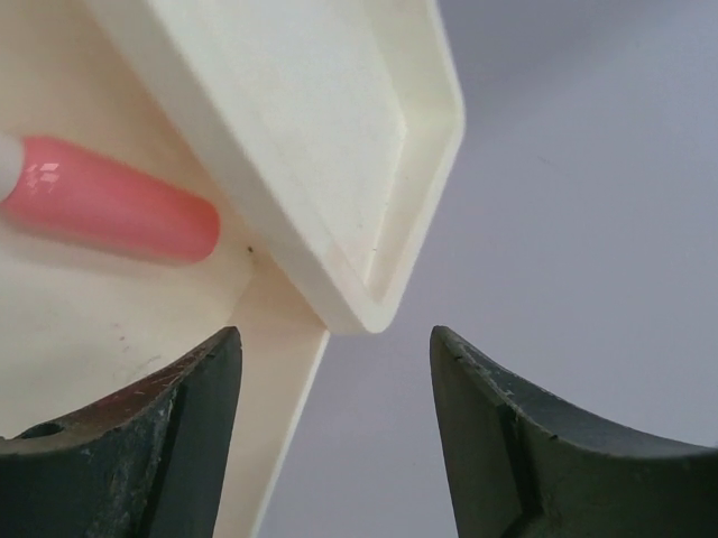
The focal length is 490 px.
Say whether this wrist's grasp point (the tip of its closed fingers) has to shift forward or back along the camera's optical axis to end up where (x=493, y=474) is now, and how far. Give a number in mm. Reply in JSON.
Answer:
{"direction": "back", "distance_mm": 59}

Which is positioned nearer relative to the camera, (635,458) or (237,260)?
(635,458)

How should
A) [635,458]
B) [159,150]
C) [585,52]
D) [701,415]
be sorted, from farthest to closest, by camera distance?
1. [585,52]
2. [701,415]
3. [159,150]
4. [635,458]

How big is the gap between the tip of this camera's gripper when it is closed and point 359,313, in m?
0.07

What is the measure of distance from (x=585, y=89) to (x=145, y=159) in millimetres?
368

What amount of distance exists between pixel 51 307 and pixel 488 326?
34.3 centimetres

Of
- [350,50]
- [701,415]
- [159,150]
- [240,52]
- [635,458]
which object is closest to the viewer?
[635,458]

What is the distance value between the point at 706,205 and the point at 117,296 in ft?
1.34

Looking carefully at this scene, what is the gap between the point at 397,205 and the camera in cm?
29.3

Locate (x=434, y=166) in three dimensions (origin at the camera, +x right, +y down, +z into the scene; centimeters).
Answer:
(4.8, -6.6, 31.2)

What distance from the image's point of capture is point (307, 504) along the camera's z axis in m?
0.49

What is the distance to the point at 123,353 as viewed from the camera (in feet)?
0.69

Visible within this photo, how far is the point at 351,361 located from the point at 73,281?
1.072 feet

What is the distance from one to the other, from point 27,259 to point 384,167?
191 mm

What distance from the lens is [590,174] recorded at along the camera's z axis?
40.7cm

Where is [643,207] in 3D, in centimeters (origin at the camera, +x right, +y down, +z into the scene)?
(22.6, -4.9, 38.8)

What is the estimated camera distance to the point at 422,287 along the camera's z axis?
1.515ft

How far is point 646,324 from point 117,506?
1.328 feet

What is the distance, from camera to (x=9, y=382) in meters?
0.17

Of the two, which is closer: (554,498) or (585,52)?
(554,498)

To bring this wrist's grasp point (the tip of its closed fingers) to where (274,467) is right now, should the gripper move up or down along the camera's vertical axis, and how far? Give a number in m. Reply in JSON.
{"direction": "down", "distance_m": 0.058}

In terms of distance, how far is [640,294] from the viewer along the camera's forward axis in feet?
1.25

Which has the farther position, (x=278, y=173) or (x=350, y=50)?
(x=350, y=50)

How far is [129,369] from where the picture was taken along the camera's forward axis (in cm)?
21.1

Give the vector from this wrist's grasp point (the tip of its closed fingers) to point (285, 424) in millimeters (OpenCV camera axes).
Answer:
(-24, 45, 57)

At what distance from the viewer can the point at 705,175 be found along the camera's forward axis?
0.37m

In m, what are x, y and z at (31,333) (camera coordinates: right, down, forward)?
(-0.121, 0.024, 0.175)
